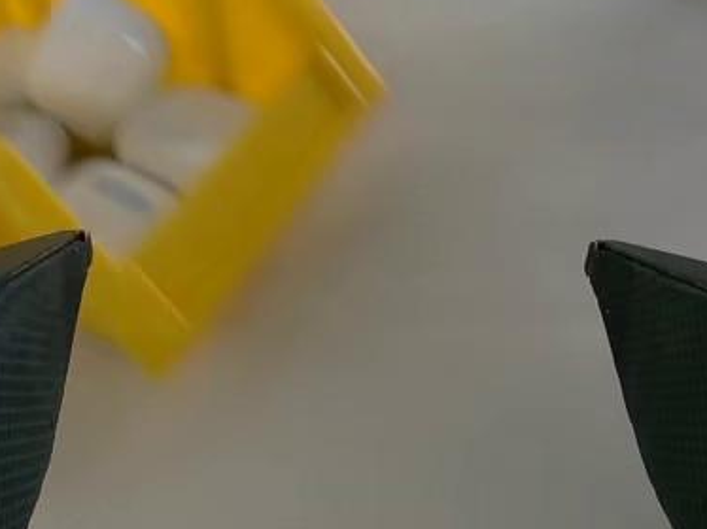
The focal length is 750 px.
The spot at pixel (14, 127) and the spot at pixel (51, 216) differ in depth, and the closer of them is the spot at pixel (51, 216).
The estimated depth of the spot at pixel (632, 397) from the camera is 0.095 m.
Along the optical axis, the spot at pixel (271, 227) lies beyond the spot at pixel (65, 257) by 0.126 m.
